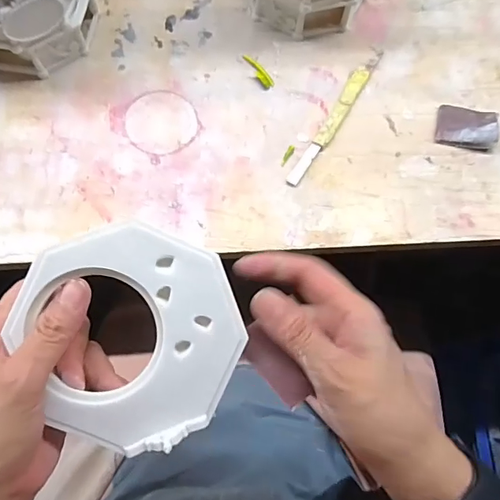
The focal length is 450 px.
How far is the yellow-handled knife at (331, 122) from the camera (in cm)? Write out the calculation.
Edges: (367, 66), (292, 186)
Actual size across the line of sight ≈ 12.5 cm
Size in pixels = √((367 − 292)² + (186 − 66)²) = 142 px
Depth = focal length × actual size ÷ size in pixels = 450 × 12.5 ÷ 142 = 39.6 cm
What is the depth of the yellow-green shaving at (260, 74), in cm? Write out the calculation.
Edges: (243, 55), (270, 88)
Actual size across the line of sight ≈ 3.9 cm
Size in pixels = √((270 − 243)² + (88 − 55)²) = 43 px
Depth = focal length × actual size ÷ size in pixels = 450 × 3.9 ÷ 43 = 40.8 cm
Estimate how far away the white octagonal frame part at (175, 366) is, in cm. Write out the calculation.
Edges: (19, 289), (231, 377)
Actual size across the line of sight ≈ 12.0 cm
Size in pixels = √((231 − 19)² + (377 − 289)²) = 230 px
Depth = focal length × actual size ÷ size in pixels = 450 × 12.0 ÷ 230 = 23.5 cm
